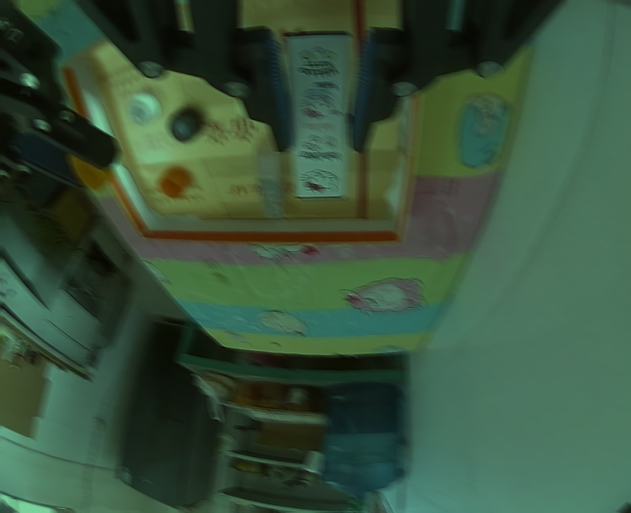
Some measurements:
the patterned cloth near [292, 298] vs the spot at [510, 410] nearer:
The spot at [510, 410]
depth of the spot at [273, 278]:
0.40 m
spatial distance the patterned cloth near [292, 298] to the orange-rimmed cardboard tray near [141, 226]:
0.24 m
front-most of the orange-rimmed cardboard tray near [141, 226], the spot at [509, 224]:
The spot at [509, 224]
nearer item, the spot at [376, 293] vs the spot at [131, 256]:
The spot at [376, 293]
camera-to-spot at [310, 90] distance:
0.10 m
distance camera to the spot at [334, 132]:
0.11 m
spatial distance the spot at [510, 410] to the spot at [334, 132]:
0.31 m
